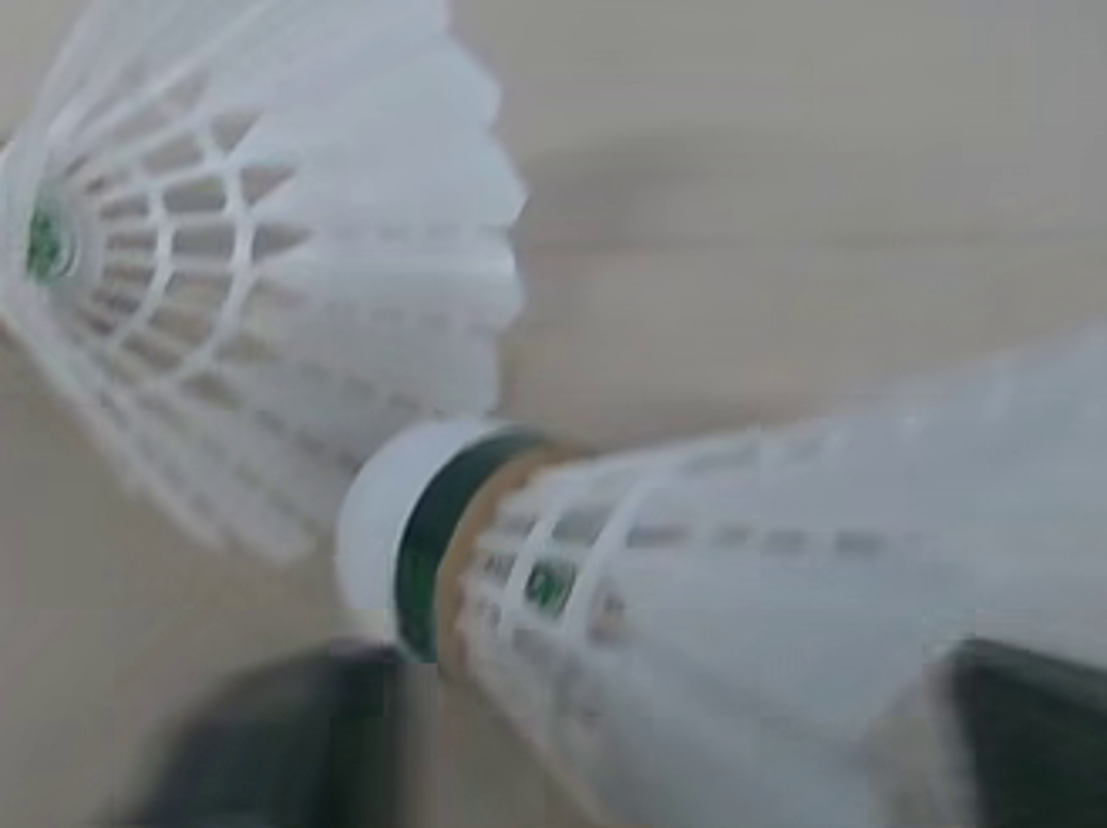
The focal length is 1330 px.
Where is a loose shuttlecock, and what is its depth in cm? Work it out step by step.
Pixel: (227, 220)
Edges: (71, 410), (463, 46)
Size in pixels = √((463 - 71)² + (410 - 46)²) = 535 px
Actual size ≈ 6.4 cm
Distance = focal length · actual size / size in pixels = 1330 · 6.4 / 535 = 15.9 cm
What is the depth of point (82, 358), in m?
0.151
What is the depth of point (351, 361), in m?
0.160
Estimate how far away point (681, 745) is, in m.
0.099
